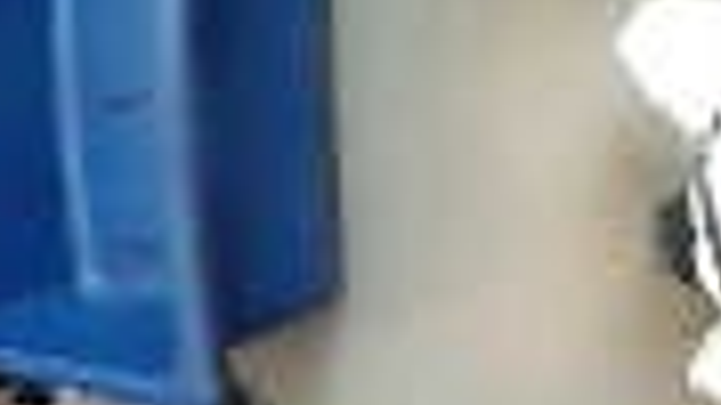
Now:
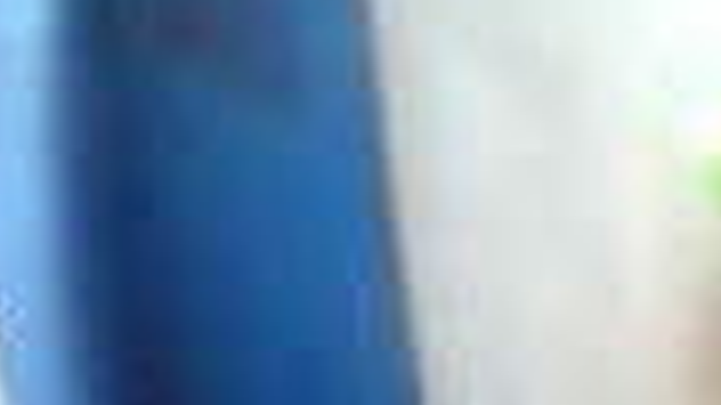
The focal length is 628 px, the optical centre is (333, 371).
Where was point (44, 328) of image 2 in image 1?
out of view
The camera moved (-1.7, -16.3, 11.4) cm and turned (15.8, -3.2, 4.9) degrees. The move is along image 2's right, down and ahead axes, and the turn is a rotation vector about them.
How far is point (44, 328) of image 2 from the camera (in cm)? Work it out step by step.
Same point in image 1: out of view, so can't triangulate
Depth by eye: about 6.8 cm
